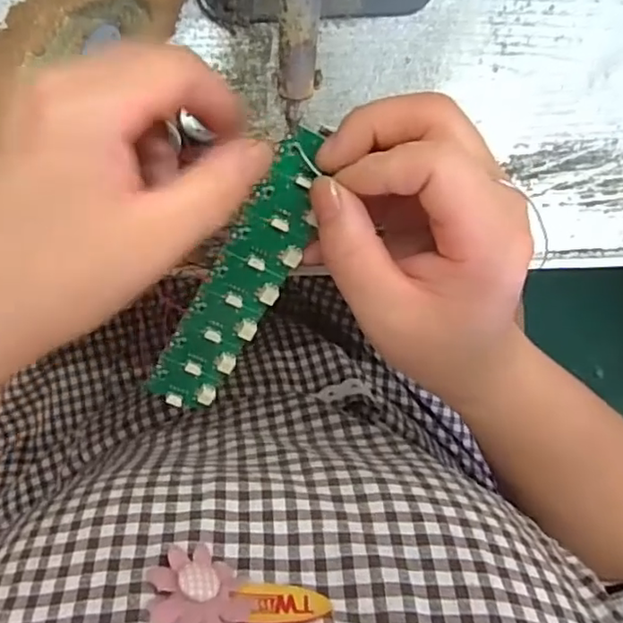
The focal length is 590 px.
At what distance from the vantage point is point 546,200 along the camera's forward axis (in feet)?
0.961

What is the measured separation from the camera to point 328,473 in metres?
0.273

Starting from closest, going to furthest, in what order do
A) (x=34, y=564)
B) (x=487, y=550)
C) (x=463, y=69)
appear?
(x=34, y=564)
(x=487, y=550)
(x=463, y=69)

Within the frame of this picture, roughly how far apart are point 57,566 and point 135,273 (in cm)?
12.2

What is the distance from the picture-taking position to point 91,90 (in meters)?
0.150

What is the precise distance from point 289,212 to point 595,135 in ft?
0.531

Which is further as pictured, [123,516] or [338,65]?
[338,65]

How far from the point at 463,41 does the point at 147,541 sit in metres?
0.259

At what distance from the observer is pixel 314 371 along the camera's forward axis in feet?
1.401

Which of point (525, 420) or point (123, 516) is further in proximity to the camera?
point (525, 420)

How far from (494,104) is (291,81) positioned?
138mm

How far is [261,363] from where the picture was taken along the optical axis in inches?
16.76

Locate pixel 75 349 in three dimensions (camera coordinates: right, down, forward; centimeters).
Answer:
(-18.9, 2.9, 44.9)

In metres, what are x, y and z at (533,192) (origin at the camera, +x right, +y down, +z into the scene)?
(0.105, -0.059, 0.293)

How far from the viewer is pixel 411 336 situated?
0.219m

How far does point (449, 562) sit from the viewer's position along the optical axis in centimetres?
23.9

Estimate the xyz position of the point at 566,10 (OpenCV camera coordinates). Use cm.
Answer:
(11.8, -14.3, 28.2)

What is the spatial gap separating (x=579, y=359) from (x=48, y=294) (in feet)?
3.670

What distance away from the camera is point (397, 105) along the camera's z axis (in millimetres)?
204

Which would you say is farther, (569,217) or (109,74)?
(569,217)

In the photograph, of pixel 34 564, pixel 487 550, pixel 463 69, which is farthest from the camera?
pixel 463 69

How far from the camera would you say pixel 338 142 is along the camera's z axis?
210mm

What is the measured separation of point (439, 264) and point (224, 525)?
0.437 feet
